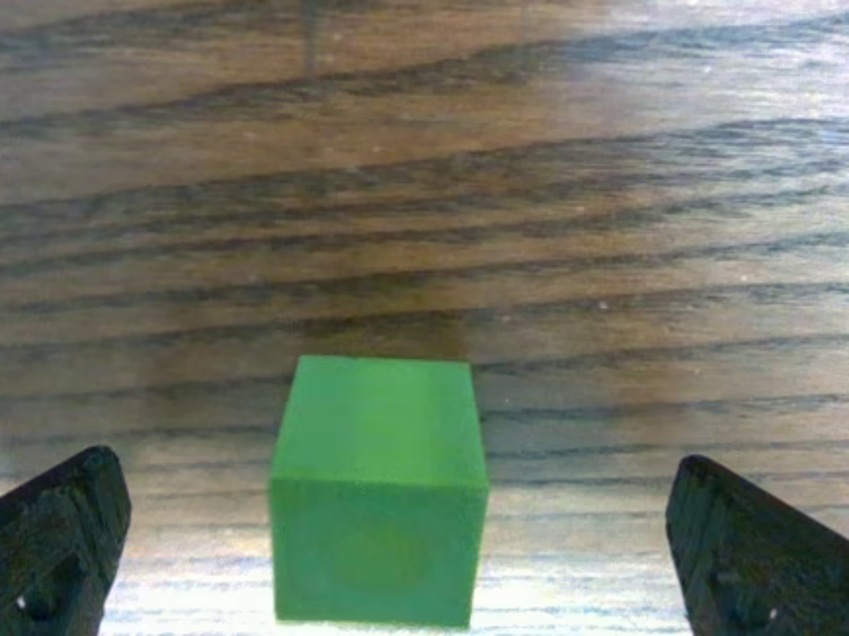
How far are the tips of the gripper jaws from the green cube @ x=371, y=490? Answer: 2.5cm
